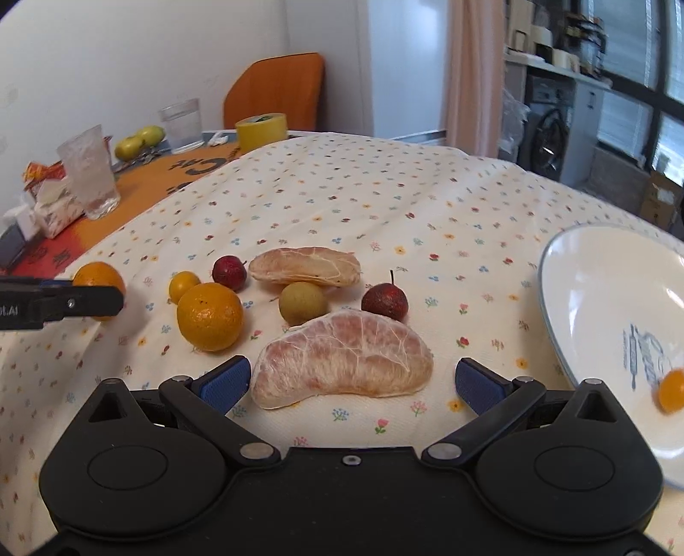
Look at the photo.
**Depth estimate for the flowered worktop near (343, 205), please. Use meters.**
It's about 0.293 meters away.

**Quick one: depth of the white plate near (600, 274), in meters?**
Close to 0.173 meters.

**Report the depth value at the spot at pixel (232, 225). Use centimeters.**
It's 28.3 centimeters away.

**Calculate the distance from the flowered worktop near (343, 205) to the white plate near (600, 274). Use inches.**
That's roughly 8.9 inches.

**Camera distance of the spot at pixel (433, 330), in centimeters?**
The camera is 17.4 centimeters from the spot at pixel (433, 330).

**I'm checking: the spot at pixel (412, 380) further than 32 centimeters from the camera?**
no

